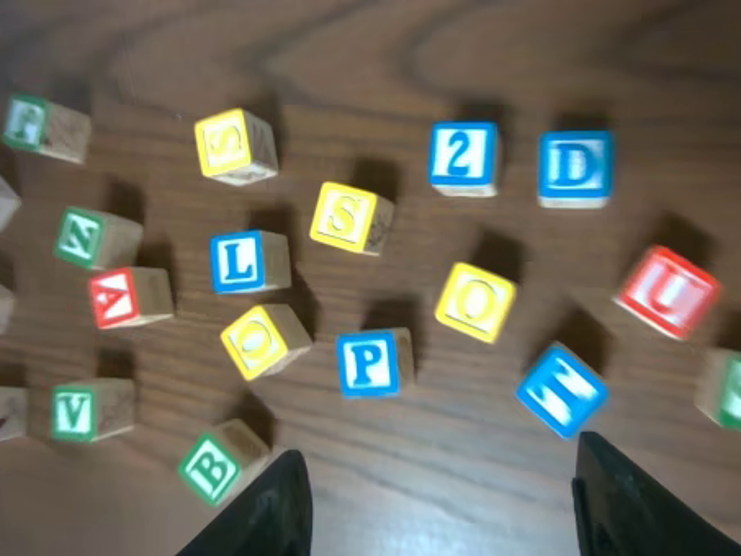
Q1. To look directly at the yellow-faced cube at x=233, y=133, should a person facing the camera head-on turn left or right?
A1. right

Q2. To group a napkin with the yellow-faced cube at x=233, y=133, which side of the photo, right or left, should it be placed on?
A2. left

